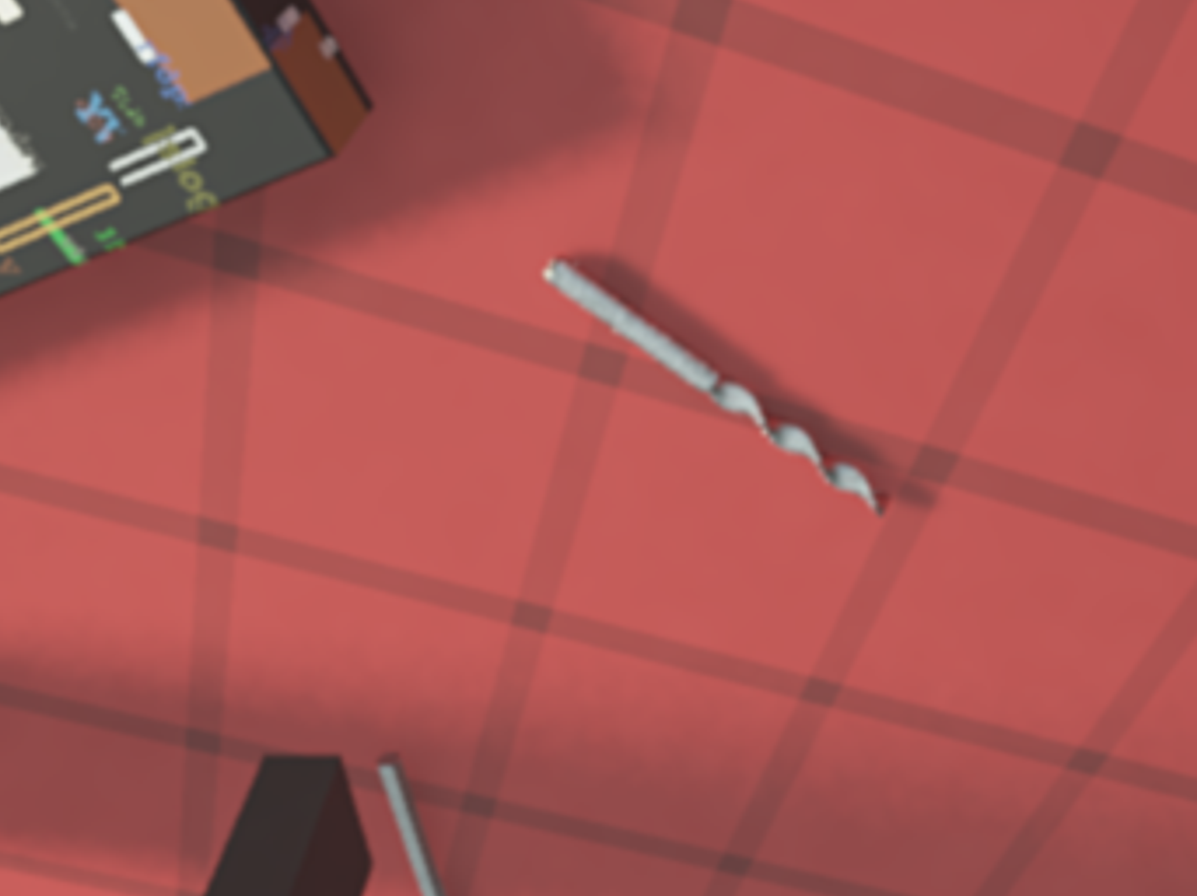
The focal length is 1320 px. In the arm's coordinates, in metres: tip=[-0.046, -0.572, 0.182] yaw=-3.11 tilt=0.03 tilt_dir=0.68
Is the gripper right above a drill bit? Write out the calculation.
Drill bit: pixel (701, 376)
Going straight down, the gripper lands at: (819, 343)
Gap right in the image ≈ -0.019 m
Gap up in the image ≈ -0.003 m
Image right, in the arm's axes = (cos(yaw), sin(yaw)) = (cos(-3.11), sin(-3.11)) = (-1.000, -0.032)
Image up, in the arm's axes = (-sin(yaw), cos(yaw)) = (0.032, -1.000)
Move = gap right × image right + gap up × image up = -0.019 × (-1.000, -0.032) + (-0.003) × (0.032, -1.000) = (0.019, 0.004) m
Target = tip + move = (-0.046, -0.572) + (0.019, 0.004) = (-0.027, -0.568) m
Length of the move = √(0.019² + 0.004²) = 0.019 m
Lined up (within 0.02 m)? 0.019 < 0.02, so yes
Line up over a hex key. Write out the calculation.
Hex key: pixel (432, 876)
Going straight down, the gripper lands at: (819, 343)
Gap right in the image ≈ -0.086 m
Gap up in the image ≈ -0.137 m
Image right, in the arm's axes = (cos(yaw), sin(yaw)) = (cos(-3.11), sin(-3.11)) = (-1.000, -0.032)
Image up, in the arm's axes = (-sin(yaw), cos(yaw)) = (0.032, -1.000)
Move = gap right × image right + gap up × image up = -0.086 × (-1.000, -0.032) + (-0.137) × (0.032, -1.000) = (0.082, 0.140) m
Target = tip + move = (-0.046, -0.572) + (0.082, 0.140) = (0.036, -0.432) m
Length of the move = √(0.082² + 0.140²) = 0.162 m
Already lined up (within 0.02 m)? 0.162 ≥ 0.02, so no
